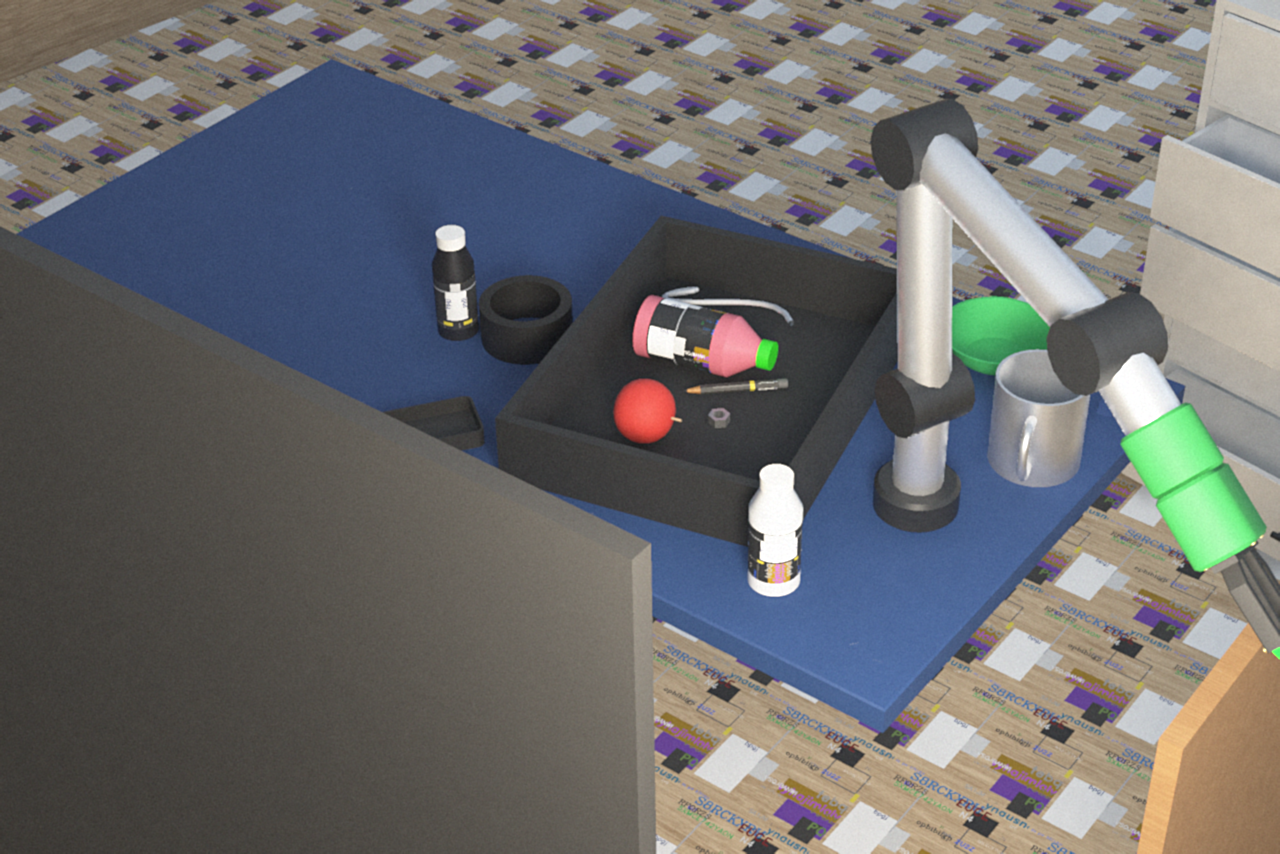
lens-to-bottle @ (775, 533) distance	6 feet.
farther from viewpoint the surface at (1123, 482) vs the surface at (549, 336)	The surface at (1123, 482).
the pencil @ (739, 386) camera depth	7 feet.
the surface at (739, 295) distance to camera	8 feet.
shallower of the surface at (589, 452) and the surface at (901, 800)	The surface at (589, 452).
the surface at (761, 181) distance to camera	14 feet.
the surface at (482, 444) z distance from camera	7 feet.
